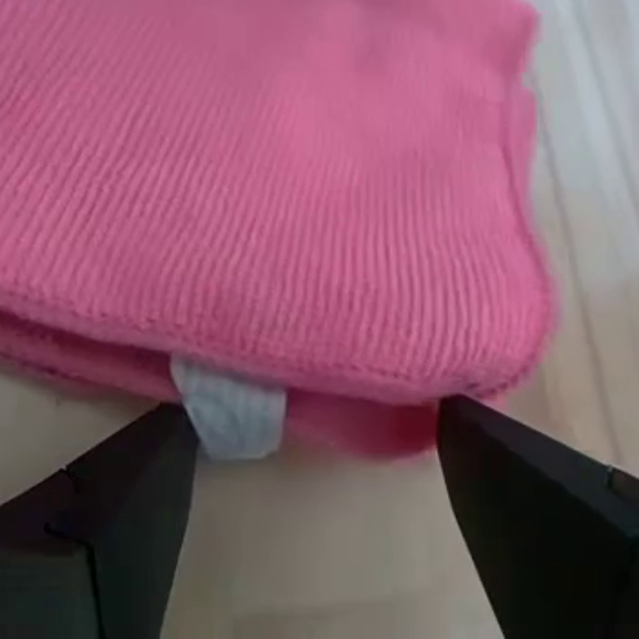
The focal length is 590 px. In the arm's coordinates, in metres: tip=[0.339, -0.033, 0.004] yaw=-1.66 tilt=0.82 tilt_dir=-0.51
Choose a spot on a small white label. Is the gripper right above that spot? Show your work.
Small white label: pixel (227, 414)
Where the gripper would land: (327, 415)
Error right in the image ≈ -0.019 m
Error up in the image ≈ -0.002 m
Image right, in the arm's axes = (cos(yaw), sin(yaw)) = (cos(-1.66), sin(-1.66)) = (-0.089, -0.996)
Image up, in the arm's axes = (-sin(yaw), cos(yaw)) = (0.996, -0.089)
Move = error right × image right + error up × image up = -0.019 × (-0.089, -0.996) + (-0.002) × (0.996, -0.089) = (0.000, 0.019) m
Goal = tip + move = (0.339, -0.033) + (0.000, 0.019) = (0.339, -0.014) m
Distance to move = √(0.000² + 0.019²) = 0.019 m
Lined up (within 0.02 m)? 0.019 < 0.02, so yes
